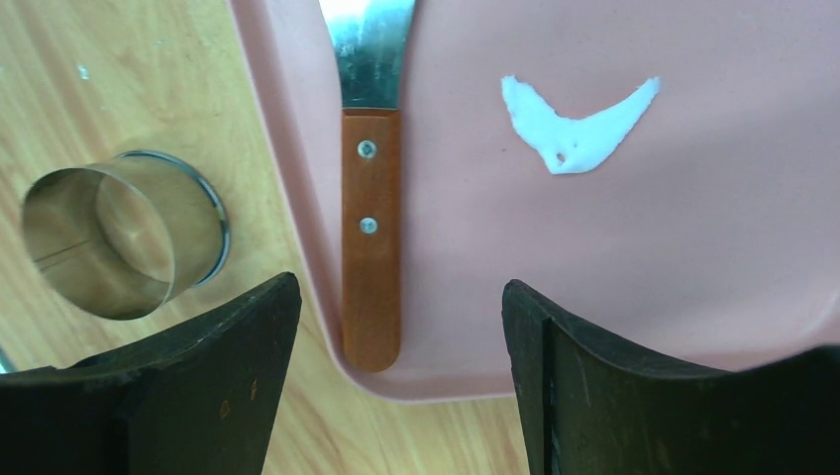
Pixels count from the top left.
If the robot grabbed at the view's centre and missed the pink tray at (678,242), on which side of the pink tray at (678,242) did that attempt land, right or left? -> left
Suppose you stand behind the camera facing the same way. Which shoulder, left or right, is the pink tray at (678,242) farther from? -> left
